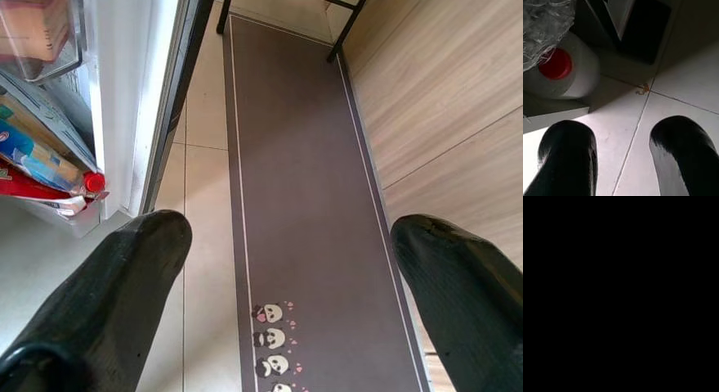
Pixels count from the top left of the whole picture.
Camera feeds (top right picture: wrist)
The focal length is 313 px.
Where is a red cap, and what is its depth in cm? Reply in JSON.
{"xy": [562, 71], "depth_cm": 40.9}
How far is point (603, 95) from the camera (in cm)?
64.7
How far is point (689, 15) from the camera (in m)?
0.606
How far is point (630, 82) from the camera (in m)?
0.637
